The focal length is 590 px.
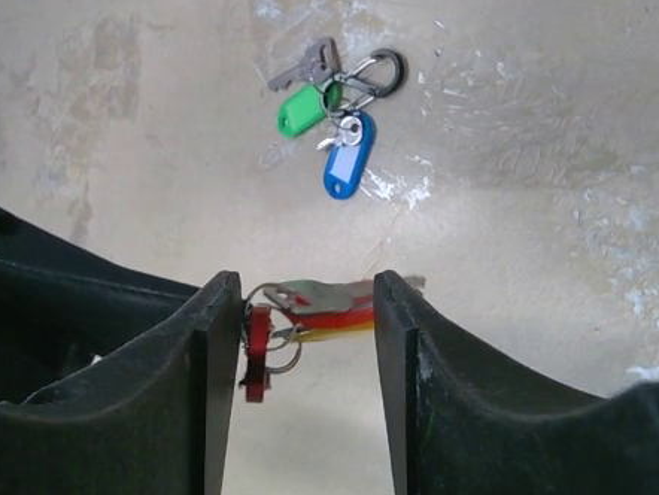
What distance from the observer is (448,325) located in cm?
10.5

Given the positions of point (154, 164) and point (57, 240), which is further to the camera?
point (154, 164)

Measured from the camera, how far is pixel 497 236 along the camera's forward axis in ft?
0.865

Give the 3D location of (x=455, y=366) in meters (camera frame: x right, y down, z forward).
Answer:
(0.018, 0.017, 0.087)

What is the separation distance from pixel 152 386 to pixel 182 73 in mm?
363

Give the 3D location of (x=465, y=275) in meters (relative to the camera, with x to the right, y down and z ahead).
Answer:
(0.063, 0.013, 0.276)

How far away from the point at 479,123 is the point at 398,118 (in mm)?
44

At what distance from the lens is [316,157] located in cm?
32.8

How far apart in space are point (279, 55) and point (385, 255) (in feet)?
0.441

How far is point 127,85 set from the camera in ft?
1.470

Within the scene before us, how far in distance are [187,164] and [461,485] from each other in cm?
37.1

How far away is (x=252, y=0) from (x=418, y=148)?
0.150 m

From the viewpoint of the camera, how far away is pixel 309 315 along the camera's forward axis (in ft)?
0.480

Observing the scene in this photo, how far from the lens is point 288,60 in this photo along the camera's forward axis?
0.334 metres

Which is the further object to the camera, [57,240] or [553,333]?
[553,333]

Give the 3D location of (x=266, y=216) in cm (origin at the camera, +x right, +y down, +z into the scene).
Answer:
(-3.9, -1.9, 36.0)

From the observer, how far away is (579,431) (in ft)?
0.141

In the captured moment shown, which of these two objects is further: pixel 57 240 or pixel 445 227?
pixel 445 227

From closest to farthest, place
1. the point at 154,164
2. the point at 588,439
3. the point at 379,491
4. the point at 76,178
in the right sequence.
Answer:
the point at 588,439 < the point at 379,491 < the point at 154,164 < the point at 76,178

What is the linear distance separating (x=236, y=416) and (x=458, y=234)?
8.32 inches

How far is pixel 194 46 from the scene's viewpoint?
390mm

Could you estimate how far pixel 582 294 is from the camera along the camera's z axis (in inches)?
9.54

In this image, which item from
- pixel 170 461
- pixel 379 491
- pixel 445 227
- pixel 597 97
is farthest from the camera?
pixel 379 491
